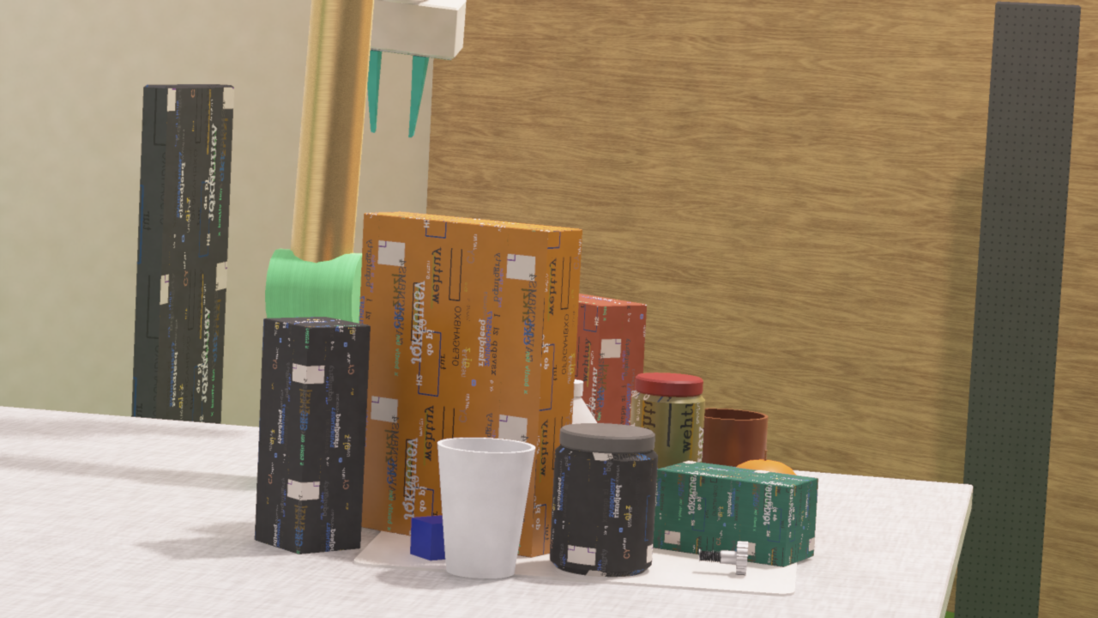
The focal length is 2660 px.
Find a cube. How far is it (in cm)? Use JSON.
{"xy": [427, 537], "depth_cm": 230.5}
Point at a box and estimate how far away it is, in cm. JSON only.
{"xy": [736, 511], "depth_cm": 237.4}
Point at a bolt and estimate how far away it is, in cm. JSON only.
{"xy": [728, 557], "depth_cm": 230.6}
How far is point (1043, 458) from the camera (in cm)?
483.6
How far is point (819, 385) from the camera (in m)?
5.639
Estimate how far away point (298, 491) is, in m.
2.311
